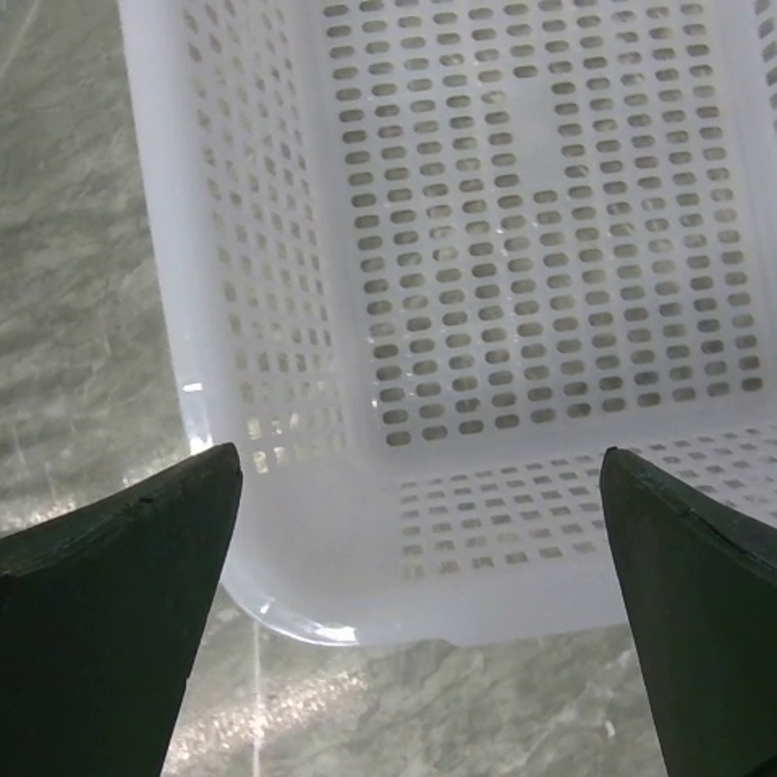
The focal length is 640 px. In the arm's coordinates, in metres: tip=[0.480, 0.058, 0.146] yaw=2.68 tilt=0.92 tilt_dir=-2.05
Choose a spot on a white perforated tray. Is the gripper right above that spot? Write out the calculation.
White perforated tray: at (557, 243)
Spot straight below the gripper: (426, 442)
Offset right in the picture: about 0.058 m
Offset up in the picture: about 0.087 m
Picture right, in the arm's axes = (cos(yaw), sin(yaw)) = (cos(2.68), sin(2.68)) = (-0.895, 0.445)
Picture up, in the arm's axes = (-sin(yaw), cos(yaw)) = (-0.445, -0.895)
Move = offset right * picture right + offset up * picture up = 0.058 * (-0.895, 0.445) + 0.087 * (-0.445, -0.895) = (-0.091, -0.052) m
Target = tip + move = (0.480, 0.058) + (-0.091, -0.052) = (0.389, 0.006) m
Distance to move = sqrt((-0.091)^2 + (-0.052)^2) = 0.105 m
Lined up (within 0.02 m)? 0.105 >= 0.02, so no
